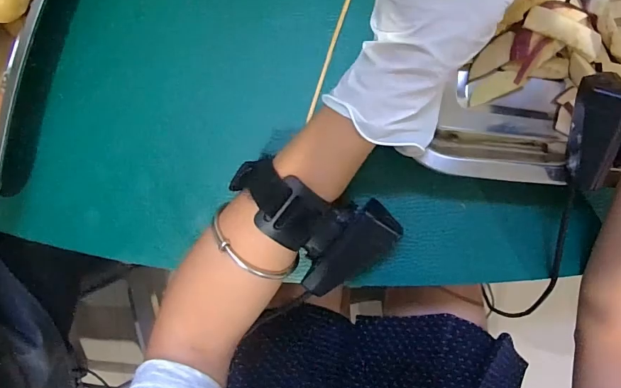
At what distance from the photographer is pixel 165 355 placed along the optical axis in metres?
0.261

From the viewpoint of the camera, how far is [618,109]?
19.0cm

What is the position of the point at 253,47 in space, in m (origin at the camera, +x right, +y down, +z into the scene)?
(-0.046, -0.106, 0.313)

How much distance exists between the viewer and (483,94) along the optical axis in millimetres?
291

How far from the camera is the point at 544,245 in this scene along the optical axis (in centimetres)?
29.8

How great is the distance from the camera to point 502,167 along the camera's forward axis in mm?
259

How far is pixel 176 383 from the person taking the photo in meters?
0.240

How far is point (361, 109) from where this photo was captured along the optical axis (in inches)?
8.65

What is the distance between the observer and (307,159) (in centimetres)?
23.9

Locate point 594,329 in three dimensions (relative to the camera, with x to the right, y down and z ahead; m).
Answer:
(0.198, 0.111, 0.264)

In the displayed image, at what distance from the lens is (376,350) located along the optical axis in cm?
46.7
